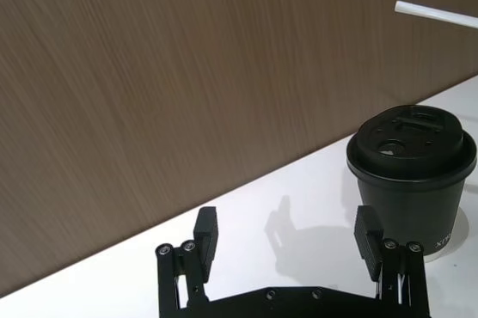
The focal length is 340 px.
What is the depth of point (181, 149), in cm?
36.7
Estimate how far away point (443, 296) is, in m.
0.242
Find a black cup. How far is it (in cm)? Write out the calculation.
Location: (411, 155)
Opposite edges: (348, 152), (460, 191)
Span in pixels = sqrt((460 - 348)^2 + (191 - 152)^2) = 119 px
Physical span: about 8.0 cm
Distance = focal length * physical span / span in pixels = 340 * 8.0 / 119 = 22.9 cm
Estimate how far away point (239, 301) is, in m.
0.132
